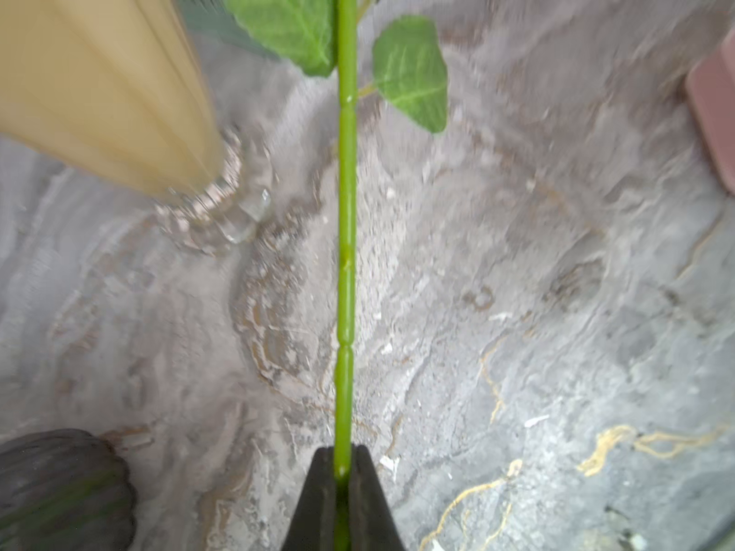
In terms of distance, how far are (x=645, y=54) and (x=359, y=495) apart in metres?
0.288

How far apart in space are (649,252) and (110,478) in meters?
0.332

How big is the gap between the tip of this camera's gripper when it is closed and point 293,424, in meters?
0.094

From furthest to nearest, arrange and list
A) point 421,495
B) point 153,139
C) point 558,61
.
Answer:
point 558,61 → point 421,495 → point 153,139

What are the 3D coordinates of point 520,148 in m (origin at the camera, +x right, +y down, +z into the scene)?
(0.095, -0.074, 0.205)

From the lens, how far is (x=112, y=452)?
17.7cm

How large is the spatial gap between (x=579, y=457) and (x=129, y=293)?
0.931 ft

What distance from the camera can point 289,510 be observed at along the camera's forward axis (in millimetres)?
167

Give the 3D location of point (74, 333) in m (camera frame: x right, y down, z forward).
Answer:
(-0.201, 0.037, 0.193)

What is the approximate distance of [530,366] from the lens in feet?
0.582

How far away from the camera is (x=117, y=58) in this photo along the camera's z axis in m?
0.083

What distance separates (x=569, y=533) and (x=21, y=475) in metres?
0.282

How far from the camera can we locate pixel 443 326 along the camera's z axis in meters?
0.184

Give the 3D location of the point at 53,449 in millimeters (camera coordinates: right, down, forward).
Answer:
(-182, 94, 160)

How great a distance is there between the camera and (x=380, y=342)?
0.183m

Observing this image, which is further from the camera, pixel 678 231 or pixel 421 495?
pixel 678 231

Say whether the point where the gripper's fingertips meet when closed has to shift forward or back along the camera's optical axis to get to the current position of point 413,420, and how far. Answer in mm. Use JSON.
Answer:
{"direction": "forward", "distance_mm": 80}

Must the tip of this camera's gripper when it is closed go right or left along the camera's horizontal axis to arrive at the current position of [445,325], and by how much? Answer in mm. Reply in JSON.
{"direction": "right", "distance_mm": 53}

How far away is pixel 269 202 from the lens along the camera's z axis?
0.664ft

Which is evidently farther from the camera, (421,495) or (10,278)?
(10,278)

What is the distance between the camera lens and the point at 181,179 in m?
0.135

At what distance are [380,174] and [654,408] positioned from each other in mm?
191

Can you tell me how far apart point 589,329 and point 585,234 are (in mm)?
51

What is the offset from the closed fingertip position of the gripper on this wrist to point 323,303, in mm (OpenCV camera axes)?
(-20, -36, 96)

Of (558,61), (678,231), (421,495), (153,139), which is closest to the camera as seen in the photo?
(153,139)

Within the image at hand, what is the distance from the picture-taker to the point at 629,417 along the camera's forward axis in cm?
17.0

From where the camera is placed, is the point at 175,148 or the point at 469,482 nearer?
the point at 175,148
